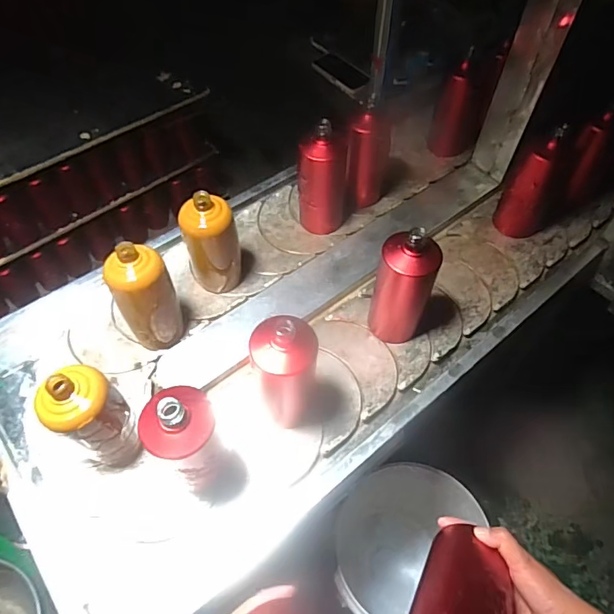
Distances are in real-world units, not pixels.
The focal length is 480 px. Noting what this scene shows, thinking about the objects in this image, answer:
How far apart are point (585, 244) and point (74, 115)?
1342 mm

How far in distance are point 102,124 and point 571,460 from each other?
1569mm

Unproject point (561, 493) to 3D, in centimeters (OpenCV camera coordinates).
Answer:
(65.8, 48.2, 123.6)

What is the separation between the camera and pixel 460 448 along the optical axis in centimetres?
129.2

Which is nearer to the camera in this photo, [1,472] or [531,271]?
[1,472]

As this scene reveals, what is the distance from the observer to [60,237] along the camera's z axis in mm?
1431

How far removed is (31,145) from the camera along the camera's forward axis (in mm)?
1314

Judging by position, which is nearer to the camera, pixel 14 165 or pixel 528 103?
pixel 528 103

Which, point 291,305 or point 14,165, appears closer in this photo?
point 291,305

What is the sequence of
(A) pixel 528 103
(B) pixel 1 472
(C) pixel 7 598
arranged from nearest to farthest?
(B) pixel 1 472 → (A) pixel 528 103 → (C) pixel 7 598

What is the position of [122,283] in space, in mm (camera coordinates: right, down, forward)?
(-251, -32, 649)

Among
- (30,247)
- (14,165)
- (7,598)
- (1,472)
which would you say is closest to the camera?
(1,472)

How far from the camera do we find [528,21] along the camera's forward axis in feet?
2.44

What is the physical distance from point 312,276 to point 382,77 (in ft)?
1.69

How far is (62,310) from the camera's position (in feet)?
2.58

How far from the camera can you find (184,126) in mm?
1485

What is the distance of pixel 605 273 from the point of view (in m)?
0.89

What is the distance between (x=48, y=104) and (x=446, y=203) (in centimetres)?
116.1

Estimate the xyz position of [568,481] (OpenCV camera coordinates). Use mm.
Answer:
(678, 453, 1238)

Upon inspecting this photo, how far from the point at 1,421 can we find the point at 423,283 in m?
0.64

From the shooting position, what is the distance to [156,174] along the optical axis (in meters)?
1.53

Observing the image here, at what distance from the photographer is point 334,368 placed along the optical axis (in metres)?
0.74

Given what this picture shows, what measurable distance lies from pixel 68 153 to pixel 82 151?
1.40 inches
